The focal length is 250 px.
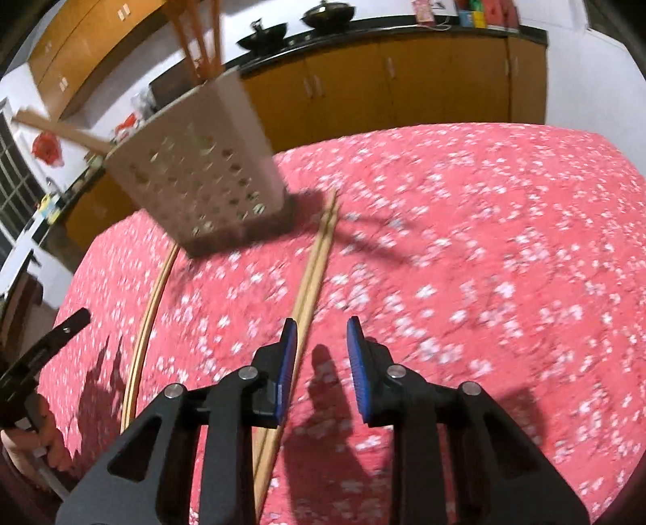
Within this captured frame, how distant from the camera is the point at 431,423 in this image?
0.054 meters

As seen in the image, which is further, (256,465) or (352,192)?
(352,192)

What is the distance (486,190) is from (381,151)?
0.433 feet

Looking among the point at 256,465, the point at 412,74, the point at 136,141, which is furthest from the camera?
the point at 412,74

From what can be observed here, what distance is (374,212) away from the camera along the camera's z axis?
208 millimetres

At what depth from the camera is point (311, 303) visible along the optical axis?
16.6cm

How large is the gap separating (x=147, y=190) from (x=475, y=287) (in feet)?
0.871

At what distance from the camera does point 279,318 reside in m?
0.168

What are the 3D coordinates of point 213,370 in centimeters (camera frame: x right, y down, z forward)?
(-7.9, 7.8, 15.5)

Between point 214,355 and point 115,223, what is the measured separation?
1.842 meters

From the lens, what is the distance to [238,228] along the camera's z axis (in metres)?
0.217

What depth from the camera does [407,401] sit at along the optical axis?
0.065 metres

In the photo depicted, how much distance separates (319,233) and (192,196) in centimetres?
11.4

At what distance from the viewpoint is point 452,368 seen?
115mm

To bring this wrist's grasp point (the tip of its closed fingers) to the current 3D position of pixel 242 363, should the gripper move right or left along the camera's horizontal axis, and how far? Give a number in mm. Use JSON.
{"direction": "left", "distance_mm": 55}

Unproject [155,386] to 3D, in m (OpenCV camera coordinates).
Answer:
(-0.143, 0.106, 0.158)

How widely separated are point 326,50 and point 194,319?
50.52 inches

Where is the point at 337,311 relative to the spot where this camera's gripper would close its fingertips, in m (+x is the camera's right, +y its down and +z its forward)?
(0.009, -0.005, 0.031)

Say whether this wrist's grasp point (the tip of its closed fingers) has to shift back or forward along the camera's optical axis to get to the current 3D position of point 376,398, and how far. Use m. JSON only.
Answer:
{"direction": "back", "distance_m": 0.060}

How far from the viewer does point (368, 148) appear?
0.912 feet

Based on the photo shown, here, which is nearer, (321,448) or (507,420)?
(507,420)

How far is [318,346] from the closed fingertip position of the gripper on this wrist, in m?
0.025

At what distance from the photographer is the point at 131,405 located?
145mm

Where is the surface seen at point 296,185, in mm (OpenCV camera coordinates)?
(-29, -86, 269)

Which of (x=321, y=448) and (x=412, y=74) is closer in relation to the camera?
(x=321, y=448)

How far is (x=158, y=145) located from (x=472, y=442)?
23.3 centimetres

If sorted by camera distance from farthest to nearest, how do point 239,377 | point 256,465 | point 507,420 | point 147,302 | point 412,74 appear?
1. point 412,74
2. point 147,302
3. point 256,465
4. point 239,377
5. point 507,420
